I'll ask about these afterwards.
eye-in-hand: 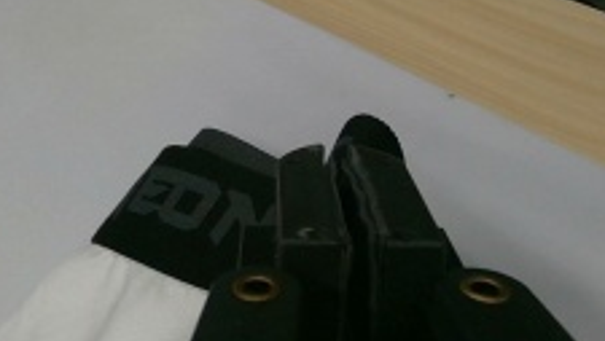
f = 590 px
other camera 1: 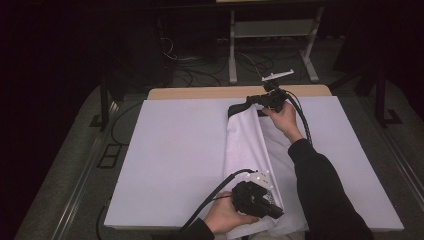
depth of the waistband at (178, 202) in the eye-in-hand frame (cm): 21.0
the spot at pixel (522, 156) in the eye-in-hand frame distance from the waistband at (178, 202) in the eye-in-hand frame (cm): 12.5
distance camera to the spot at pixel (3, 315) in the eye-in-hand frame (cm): 20.0
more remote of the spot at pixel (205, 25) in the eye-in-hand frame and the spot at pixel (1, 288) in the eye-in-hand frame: spot at pixel (205, 25) in the eye-in-hand frame
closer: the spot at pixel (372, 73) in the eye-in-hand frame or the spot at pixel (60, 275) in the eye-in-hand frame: spot at pixel (60, 275) in the eye-in-hand frame
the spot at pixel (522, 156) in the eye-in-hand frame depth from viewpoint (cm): 21.3
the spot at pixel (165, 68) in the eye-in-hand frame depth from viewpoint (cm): 26.1
